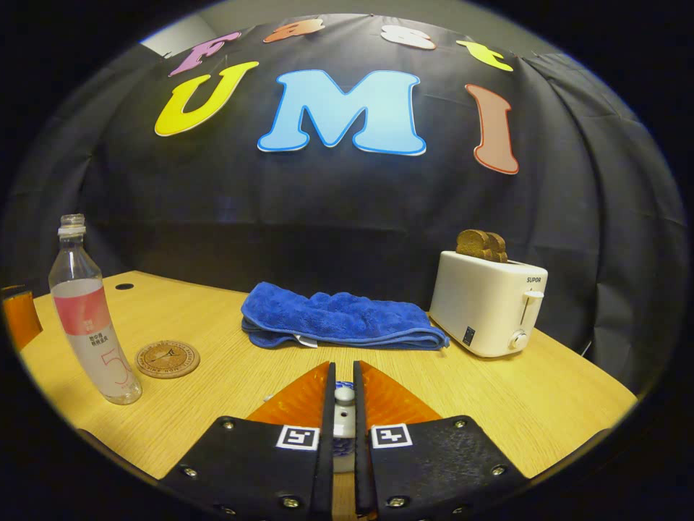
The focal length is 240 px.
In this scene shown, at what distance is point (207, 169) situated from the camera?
424 mm

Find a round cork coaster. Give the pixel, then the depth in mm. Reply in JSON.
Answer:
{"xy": [168, 359], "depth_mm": 185}

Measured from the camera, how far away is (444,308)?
38.1cm

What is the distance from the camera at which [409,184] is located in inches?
17.16

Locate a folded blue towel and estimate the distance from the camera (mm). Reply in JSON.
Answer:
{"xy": [336, 318], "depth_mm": 326}

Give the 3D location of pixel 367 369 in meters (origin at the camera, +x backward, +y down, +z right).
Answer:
(-0.128, 0.076, 0.013)

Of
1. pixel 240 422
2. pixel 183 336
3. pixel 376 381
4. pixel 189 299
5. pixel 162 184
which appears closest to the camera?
pixel 240 422

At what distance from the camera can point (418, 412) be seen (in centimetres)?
7.7

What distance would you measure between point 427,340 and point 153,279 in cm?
65.4

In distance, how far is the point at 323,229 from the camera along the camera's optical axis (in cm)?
44.8

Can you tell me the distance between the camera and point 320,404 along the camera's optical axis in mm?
88

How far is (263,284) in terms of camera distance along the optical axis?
1.355 ft

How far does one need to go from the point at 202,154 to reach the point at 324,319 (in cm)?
50.2

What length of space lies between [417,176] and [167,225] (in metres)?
0.60

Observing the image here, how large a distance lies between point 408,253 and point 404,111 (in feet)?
1.21

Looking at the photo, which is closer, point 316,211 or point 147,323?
point 147,323

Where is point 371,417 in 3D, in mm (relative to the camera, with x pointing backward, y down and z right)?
(-76, 75, 11)

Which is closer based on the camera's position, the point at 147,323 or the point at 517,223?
the point at 147,323

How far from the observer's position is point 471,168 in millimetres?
437

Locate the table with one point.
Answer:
[528,405]

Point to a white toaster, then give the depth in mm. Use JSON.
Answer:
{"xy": [489, 303], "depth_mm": 263}

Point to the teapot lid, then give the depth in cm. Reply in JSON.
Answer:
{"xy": [345, 396], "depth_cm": 9.7}
